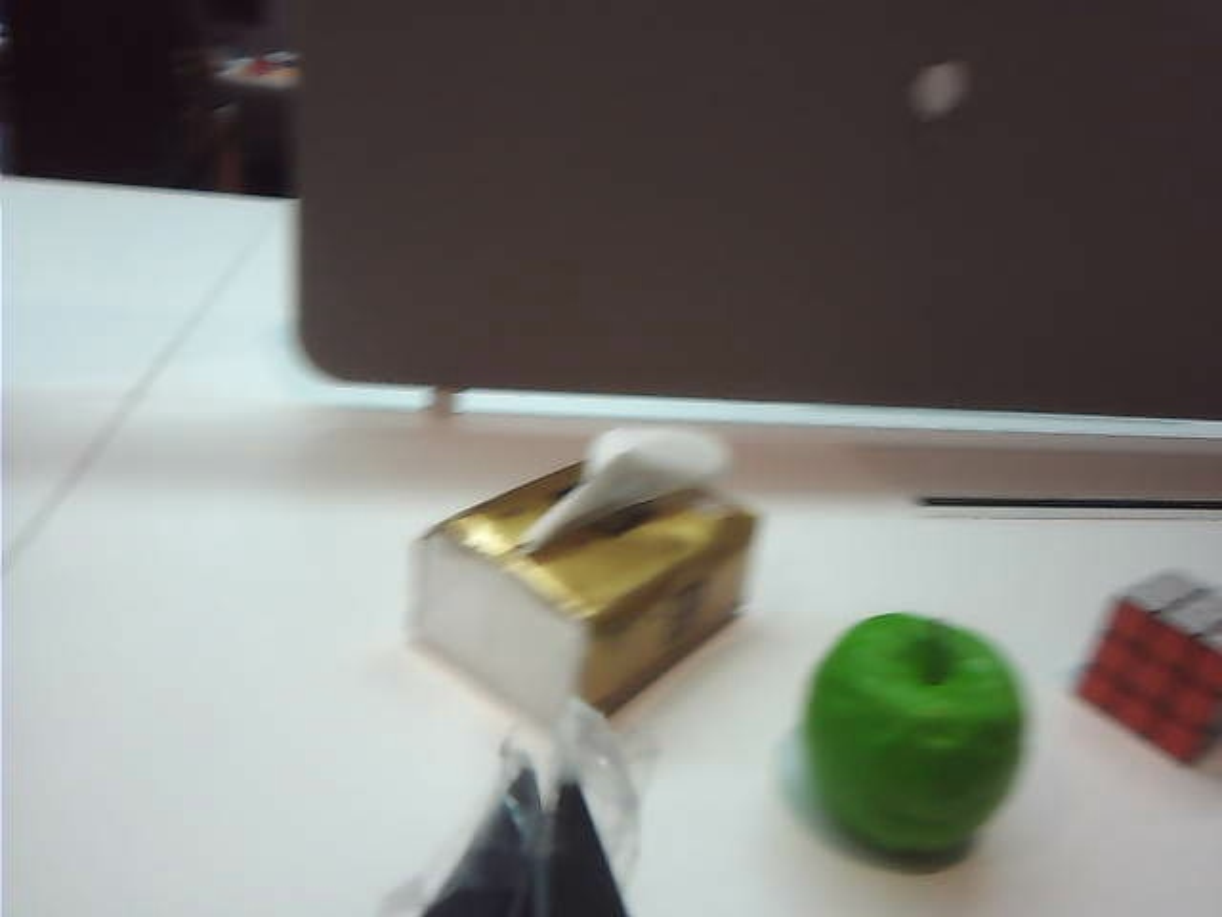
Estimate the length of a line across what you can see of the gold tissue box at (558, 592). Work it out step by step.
True size ≈ 14.7 cm
Edge pixels: (418, 564), (722, 625)
Size in the image = √((722 − 418)² + (625 − 564)²) = 310 px
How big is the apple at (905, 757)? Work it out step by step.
True size ≈ 8.3 cm
Edge pixels: (883, 848), (940, 622)
Size in the image = √((940 − 883)² + (848 − 622)²) = 233 px
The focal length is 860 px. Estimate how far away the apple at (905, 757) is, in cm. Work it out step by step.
Depth = focal length × true size ÷ size in the image = 860 × 8.3 ÷ 233 = 30.6 cm
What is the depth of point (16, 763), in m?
0.304
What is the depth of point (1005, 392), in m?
0.719
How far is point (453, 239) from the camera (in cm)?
56.4
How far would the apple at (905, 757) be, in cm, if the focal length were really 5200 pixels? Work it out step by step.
Depth = focal length × true size ÷ size in the image = 5200 × 8.3 ÷ 233 = 185.2 cm
